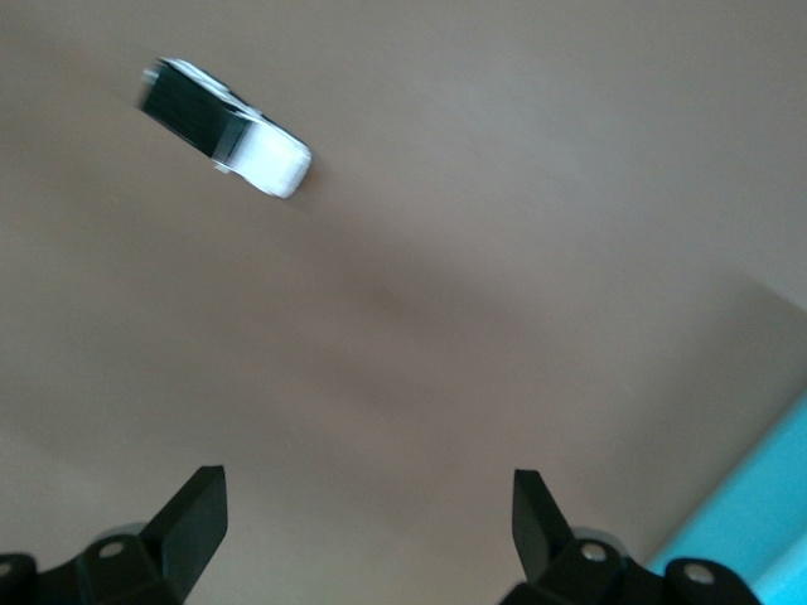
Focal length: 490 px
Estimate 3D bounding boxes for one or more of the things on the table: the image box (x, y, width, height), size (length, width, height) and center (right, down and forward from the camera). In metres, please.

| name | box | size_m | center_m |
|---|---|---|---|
| white toy car | [140, 58, 171, 140] | [0.129, 0.050, 0.047] | [-0.136, -0.138, 0.390] |

